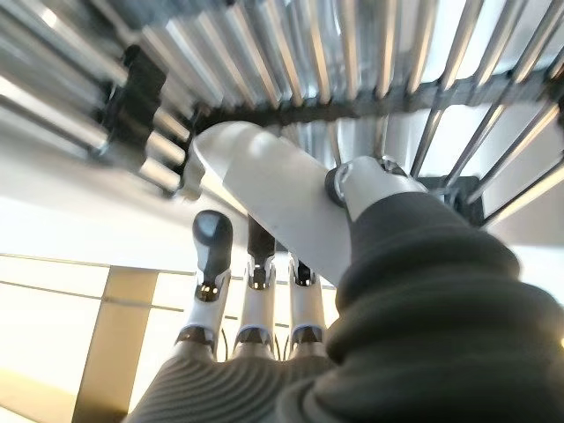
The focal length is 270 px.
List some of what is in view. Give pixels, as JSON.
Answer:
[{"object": "plate", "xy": [264, 198]}]

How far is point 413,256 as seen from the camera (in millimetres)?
55

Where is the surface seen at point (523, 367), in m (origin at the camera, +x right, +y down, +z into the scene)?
(0.037, 0.023, 0.041)

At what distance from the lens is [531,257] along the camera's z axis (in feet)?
0.751

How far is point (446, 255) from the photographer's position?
0.054 m

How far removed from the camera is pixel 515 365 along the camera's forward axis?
41mm

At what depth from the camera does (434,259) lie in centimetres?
5.4

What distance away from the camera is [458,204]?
9.61 inches

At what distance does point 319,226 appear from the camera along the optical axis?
0.343ft

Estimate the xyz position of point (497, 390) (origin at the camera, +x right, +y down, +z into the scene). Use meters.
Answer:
(0.032, 0.026, 0.040)

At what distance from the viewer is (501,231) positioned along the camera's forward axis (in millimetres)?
233
